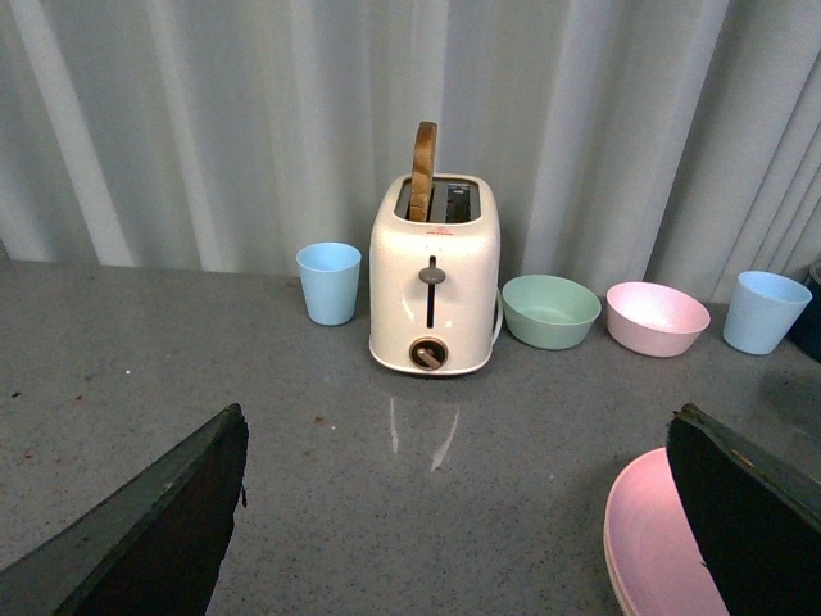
- What's the camera depth reading for the pink plate @ <645, 583>? Measure in centimetres. Tell me briefly.
- Roughly 35.2 cm.
- Please state the horizontal and vertical adjustment that aligns the gripper's axis with the pink plate @ <645, 583>. Measure in centimetres. Tell me briefly.
- 15.5 cm right and 26.7 cm down, roughly.
